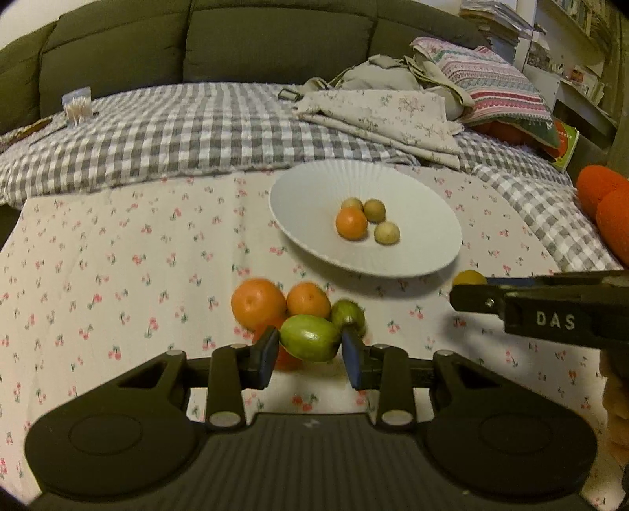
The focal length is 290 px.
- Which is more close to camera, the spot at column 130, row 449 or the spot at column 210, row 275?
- It's the spot at column 130, row 449.
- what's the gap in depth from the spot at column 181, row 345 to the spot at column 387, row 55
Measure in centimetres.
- by 55.5 cm
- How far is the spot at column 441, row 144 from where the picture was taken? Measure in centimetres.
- Depth: 46.4 cm.
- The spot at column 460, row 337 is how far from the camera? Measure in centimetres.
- The depth is 23.8 cm.
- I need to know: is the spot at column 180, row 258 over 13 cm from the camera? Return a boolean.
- True
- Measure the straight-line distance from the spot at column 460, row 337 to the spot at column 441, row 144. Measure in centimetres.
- My estimate is 37.7 cm.
